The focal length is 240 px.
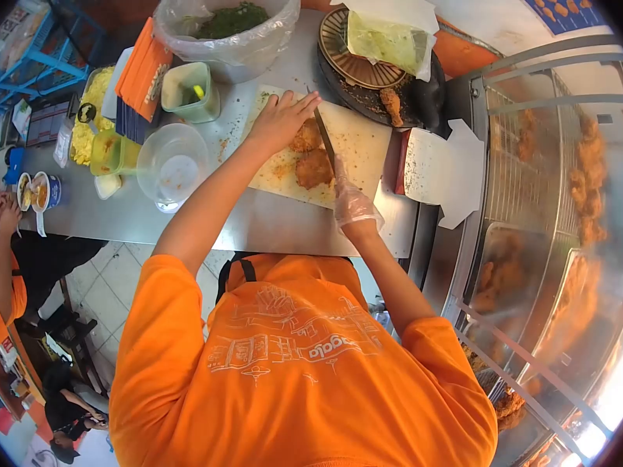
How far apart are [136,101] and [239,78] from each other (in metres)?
0.265

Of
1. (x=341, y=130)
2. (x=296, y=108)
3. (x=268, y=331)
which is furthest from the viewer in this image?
(x=341, y=130)

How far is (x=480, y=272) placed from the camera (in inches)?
17.75

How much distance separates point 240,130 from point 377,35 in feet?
1.348

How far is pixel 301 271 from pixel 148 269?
32.5 cm

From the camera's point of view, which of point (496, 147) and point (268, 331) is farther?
point (496, 147)

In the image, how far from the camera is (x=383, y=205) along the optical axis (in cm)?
60.0

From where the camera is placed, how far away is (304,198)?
1.812 feet

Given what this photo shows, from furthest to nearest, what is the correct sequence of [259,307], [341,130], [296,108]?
[341,130] → [296,108] → [259,307]

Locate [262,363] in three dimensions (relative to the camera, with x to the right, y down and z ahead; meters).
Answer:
(-0.052, 0.141, 0.229)

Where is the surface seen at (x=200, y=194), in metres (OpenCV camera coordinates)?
(-0.161, -0.058, 0.321)

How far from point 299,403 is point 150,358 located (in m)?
0.151

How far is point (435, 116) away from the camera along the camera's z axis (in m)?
0.482

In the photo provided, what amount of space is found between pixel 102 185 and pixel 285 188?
0.480 meters

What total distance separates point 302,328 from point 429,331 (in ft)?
0.686

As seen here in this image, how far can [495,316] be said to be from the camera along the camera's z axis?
0.463m

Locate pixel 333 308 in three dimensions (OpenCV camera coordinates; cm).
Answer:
(3.6, 12.3, 37.8)

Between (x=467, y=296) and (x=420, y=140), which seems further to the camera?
(x=420, y=140)

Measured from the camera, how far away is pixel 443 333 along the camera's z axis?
333mm

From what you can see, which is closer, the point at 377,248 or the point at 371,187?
the point at 377,248

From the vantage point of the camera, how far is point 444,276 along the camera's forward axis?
21.62 inches

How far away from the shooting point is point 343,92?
1.550 ft

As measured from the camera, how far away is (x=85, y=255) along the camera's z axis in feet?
3.271
